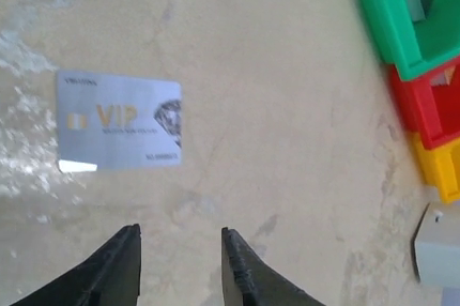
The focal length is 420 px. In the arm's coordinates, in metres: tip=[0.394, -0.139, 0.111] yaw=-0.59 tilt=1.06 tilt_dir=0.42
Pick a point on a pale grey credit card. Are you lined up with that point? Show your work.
Pale grey credit card: at (118, 120)
Spot straight below the gripper: (56, 209)
Gap right in the picture ≈ 0.037 m
Gap up in the picture ≈ 0.049 m
Picture right, in the arm's axes = (cos(yaw), sin(yaw)) = (cos(-0.59), sin(-0.59)) = (0.831, -0.556)
Picture up, in the arm's axes = (-sin(yaw), cos(yaw)) = (0.556, 0.831)
Move = gap right · picture right + gap up · picture up = 0.037 · (0.831, -0.556) + 0.049 · (0.556, 0.831) = (0.058, 0.020) m
Target = tip + move = (0.394, -0.139) + (0.058, 0.020) = (0.452, -0.119) m
Distance to move = √(0.058² + 0.020²) = 0.061 m
Lined up (within 0.02 m)? 0.061 ≥ 0.02, so no
